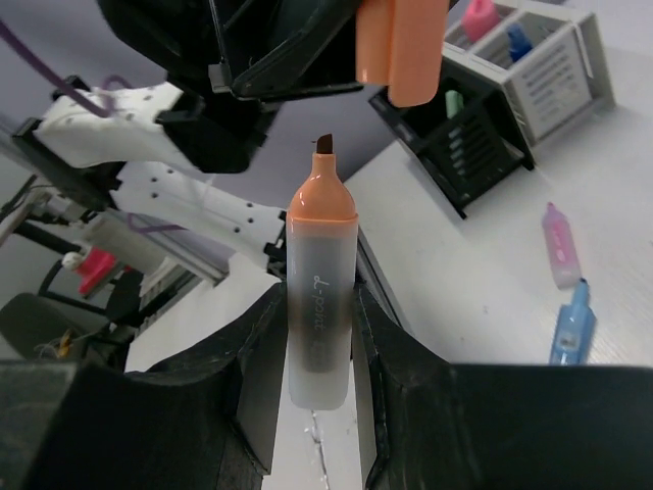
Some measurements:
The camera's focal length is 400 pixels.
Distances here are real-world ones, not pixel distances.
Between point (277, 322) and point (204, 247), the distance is 73.5 centimetres.
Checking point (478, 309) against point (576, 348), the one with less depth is point (576, 348).
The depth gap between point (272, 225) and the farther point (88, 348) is 188.3 centimetres.
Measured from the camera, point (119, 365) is 264.3 centimetres away.
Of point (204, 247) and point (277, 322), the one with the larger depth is point (204, 247).
